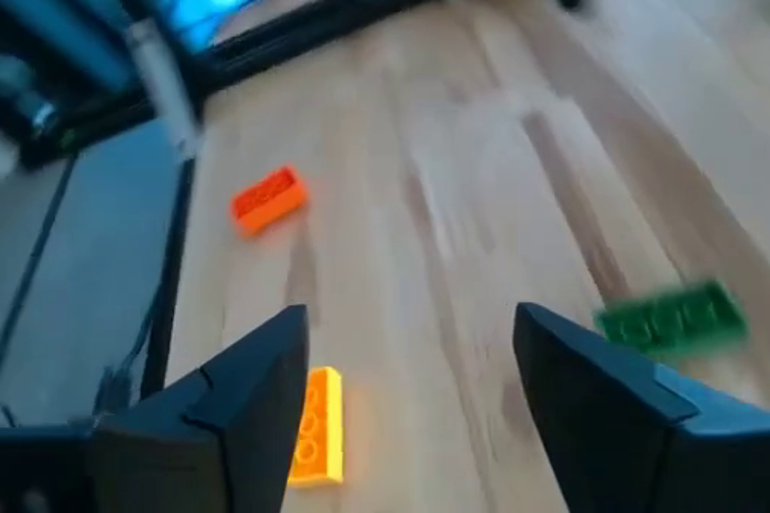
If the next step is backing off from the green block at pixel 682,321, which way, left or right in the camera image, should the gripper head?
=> left
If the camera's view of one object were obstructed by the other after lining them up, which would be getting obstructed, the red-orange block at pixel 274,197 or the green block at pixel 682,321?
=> the red-orange block
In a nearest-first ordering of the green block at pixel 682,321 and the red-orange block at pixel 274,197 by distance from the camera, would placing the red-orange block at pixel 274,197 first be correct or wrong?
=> wrong
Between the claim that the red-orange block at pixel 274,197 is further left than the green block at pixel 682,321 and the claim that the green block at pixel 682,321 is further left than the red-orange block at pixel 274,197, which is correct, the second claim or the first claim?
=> the first claim
